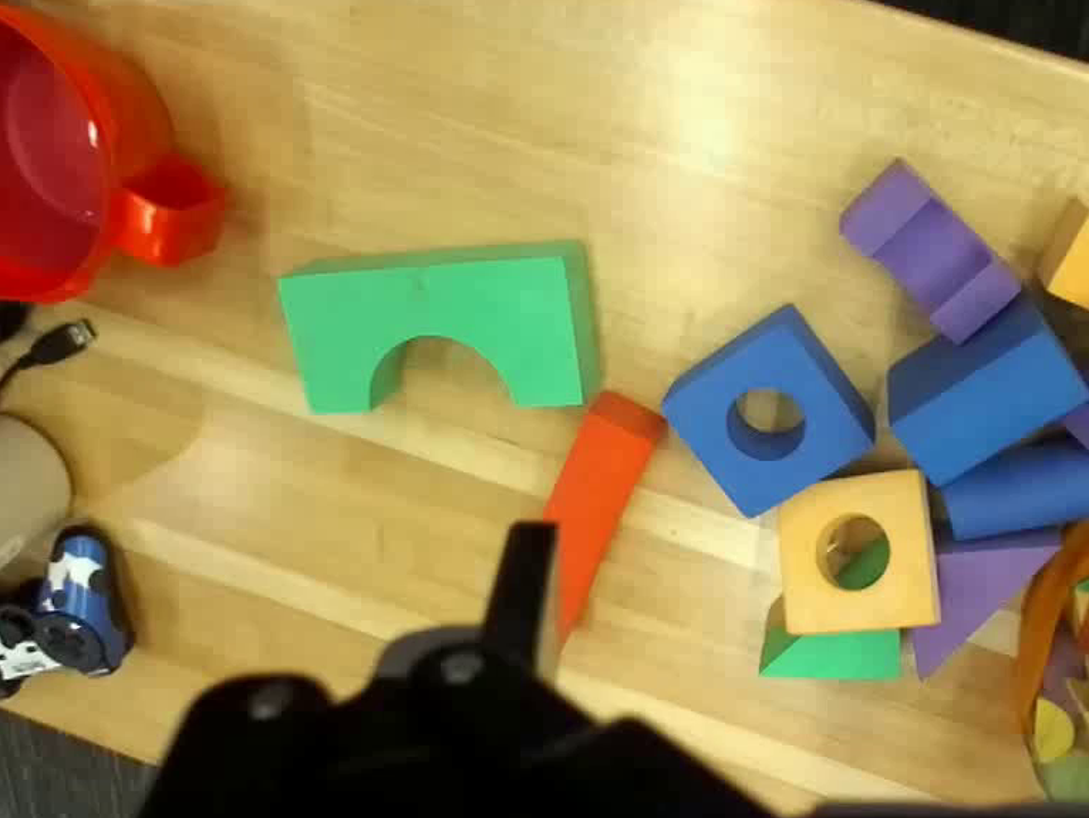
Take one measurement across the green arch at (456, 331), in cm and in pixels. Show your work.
Actual size: about 15.6 cm
Edge pixels: (291, 344), (593, 322)
Apparent size = sqrt((593 - 291)^2 + (344 - 322)^2) = 303 px
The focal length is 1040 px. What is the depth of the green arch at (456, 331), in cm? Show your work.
Depth = focal length * actual size / apparent size = 1040 * 15.6 / 303 = 53.5 cm
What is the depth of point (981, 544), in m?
0.507
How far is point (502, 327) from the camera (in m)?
0.508
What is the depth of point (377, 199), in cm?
53.0
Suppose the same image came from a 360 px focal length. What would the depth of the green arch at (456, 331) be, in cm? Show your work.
Depth = focal length * actual size / apparent size = 360 * 15.6 / 303 = 18.5 cm
